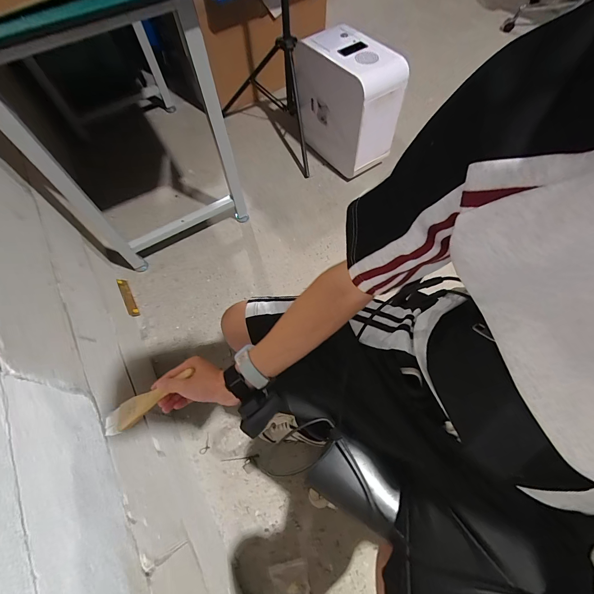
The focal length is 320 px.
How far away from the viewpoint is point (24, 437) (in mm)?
408

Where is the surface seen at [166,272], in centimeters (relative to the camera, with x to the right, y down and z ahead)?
(-50.1, -9.4, 121.7)

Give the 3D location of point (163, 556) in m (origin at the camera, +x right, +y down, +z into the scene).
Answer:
(-0.226, 0.439, 0.537)

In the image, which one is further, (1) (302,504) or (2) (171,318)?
(2) (171,318)

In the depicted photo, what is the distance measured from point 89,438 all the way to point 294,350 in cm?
39.7

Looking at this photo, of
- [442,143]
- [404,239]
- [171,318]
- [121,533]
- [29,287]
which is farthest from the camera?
[171,318]

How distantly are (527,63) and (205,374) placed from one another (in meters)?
0.468

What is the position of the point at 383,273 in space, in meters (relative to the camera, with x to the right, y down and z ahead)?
(0.092, -0.025, 0.338)

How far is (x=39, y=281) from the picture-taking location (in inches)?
25.50

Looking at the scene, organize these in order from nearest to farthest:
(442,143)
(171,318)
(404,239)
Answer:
(442,143) < (404,239) < (171,318)

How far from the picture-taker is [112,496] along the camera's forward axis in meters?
0.506

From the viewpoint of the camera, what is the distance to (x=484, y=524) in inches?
15.24

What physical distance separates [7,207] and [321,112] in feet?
4.058

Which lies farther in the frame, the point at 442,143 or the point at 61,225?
the point at 61,225

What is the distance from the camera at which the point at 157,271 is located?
48.11 inches

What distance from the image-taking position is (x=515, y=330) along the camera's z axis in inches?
11.47

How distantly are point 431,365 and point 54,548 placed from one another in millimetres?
490

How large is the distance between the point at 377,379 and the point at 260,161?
1.339 m

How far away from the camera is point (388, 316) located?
49.0 centimetres

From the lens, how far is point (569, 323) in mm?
236

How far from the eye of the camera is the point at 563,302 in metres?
0.231

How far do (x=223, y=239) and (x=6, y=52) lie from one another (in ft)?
2.489

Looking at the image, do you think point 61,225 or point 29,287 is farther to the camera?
point 61,225
